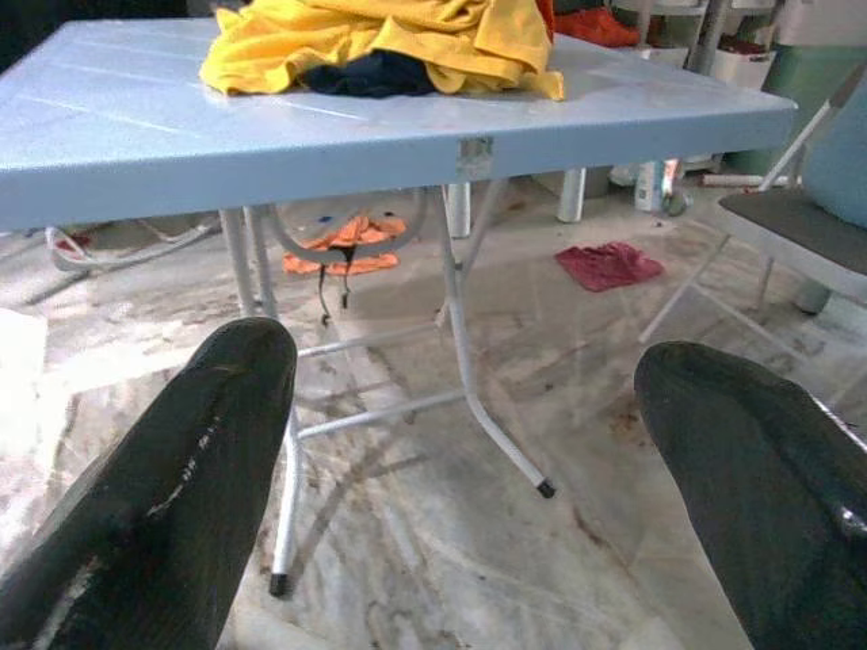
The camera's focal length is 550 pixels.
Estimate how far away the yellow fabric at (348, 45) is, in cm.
53.7
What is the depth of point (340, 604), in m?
0.867
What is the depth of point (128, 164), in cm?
36.3
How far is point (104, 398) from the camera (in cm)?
121.2
